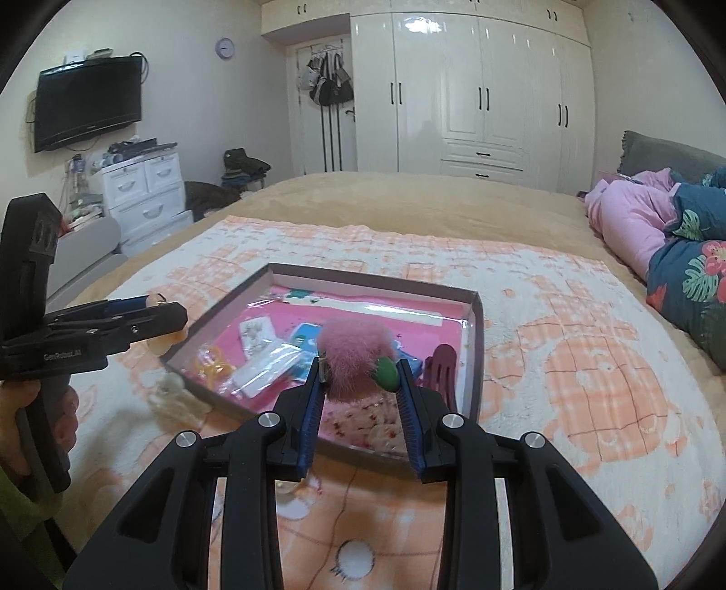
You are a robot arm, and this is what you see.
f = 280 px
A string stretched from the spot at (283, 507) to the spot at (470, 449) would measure 0.17 m.
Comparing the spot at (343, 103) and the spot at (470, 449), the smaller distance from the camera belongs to the spot at (470, 449).
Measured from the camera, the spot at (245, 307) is 0.36 m away.
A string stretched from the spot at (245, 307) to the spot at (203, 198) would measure 1.52 m.
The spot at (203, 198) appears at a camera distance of 1.47 m.
